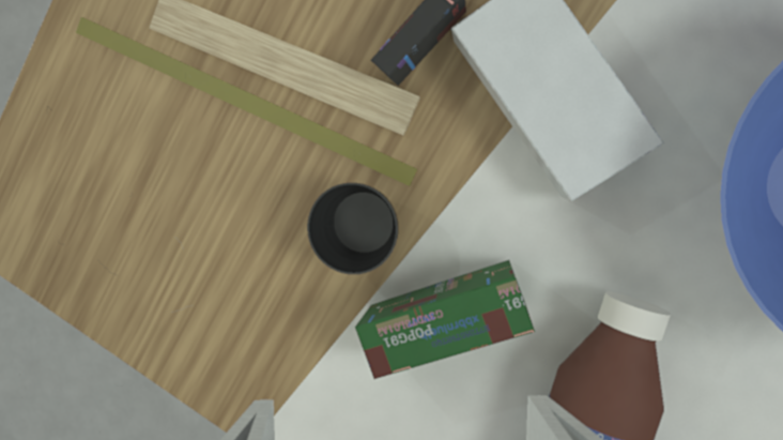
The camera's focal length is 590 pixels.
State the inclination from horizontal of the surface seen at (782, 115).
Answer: Around 57°.
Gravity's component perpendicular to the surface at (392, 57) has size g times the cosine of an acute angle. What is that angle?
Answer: Around 0°.
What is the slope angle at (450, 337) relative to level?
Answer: Around 0°.
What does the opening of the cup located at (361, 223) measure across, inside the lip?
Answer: Around 4.6 cm.
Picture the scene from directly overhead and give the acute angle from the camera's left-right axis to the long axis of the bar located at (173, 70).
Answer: Around 24°.
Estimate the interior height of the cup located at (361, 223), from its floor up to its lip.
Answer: Around 3.1 cm.
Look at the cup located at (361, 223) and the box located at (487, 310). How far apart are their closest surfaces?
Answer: Around 2.3 cm.
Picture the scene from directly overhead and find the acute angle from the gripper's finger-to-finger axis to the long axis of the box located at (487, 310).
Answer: Around 20°.
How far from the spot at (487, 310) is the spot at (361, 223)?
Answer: Around 9.0 cm.
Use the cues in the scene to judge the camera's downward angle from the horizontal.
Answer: Around 80°.
